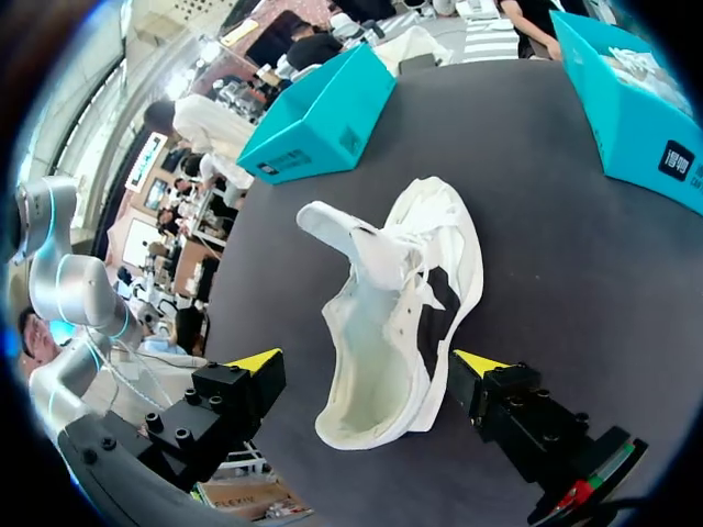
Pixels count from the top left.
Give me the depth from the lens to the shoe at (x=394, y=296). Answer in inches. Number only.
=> 6.5
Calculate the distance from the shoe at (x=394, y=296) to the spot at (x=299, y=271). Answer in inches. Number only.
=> 11.4
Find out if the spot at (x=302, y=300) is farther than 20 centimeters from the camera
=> Yep
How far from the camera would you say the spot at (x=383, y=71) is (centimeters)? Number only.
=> 39.0
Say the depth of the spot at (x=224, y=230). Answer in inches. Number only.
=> 91.4
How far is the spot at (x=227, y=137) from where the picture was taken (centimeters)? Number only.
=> 104.3
